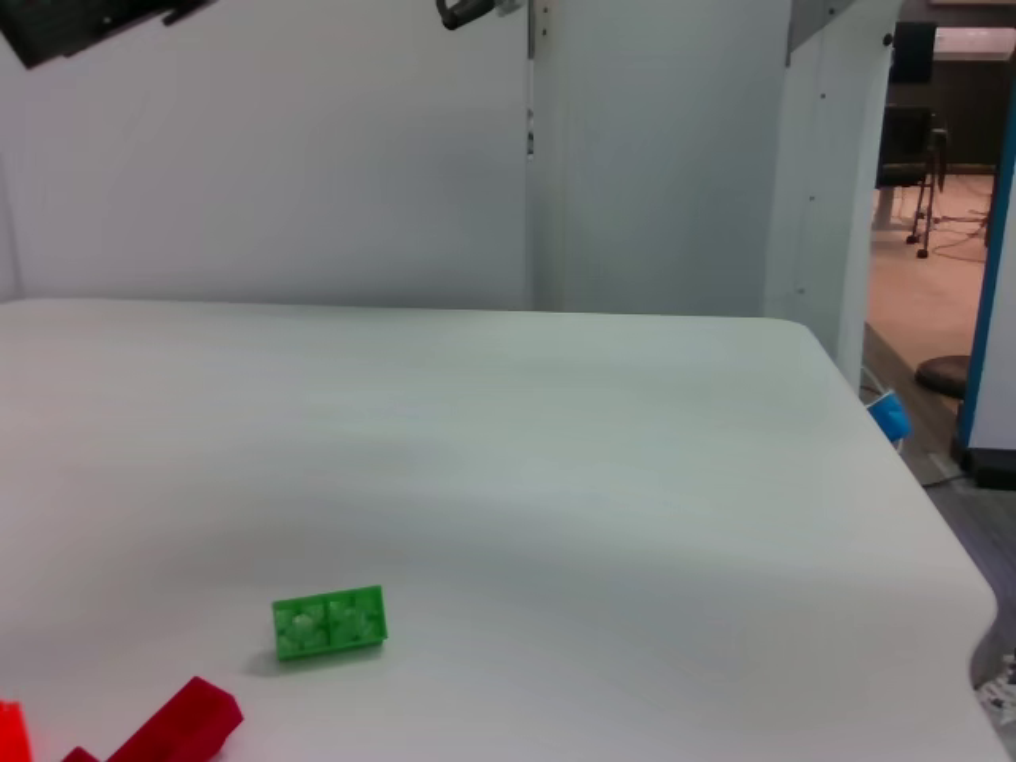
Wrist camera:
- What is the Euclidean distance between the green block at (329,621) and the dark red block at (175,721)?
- 2.3 inches
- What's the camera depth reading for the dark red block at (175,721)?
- 9.3 inches
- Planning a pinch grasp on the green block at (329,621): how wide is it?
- 0.7 inches
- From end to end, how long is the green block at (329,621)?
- 1.2 inches
